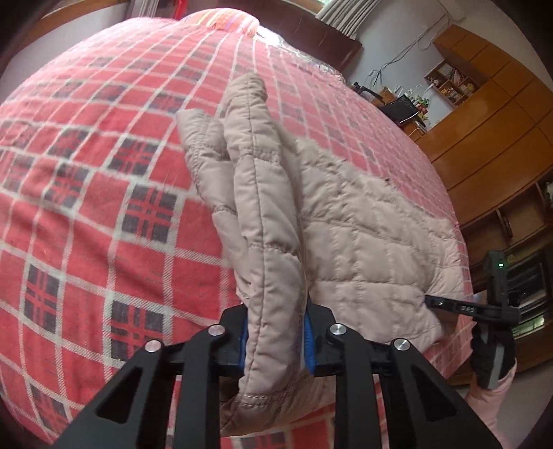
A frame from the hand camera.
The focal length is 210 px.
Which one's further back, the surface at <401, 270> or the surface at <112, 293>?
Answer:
surface at <401, 270>
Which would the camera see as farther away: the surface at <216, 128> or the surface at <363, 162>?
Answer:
surface at <363, 162>
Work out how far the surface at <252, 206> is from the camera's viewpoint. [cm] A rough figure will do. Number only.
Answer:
11
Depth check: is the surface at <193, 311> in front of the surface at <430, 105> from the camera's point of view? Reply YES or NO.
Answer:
YES
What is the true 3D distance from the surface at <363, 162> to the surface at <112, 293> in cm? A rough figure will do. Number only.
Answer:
40
